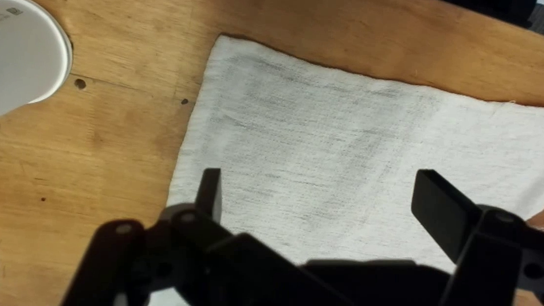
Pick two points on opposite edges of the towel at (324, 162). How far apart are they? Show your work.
Physical size ≈ 38.9 cm
Endpoints: (186, 132), (539, 211)
Apparent size = √((539 − 186)² + (211 − 132)²) = 362 px
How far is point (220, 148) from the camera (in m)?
0.35
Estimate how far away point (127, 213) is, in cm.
37.6
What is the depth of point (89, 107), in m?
0.32
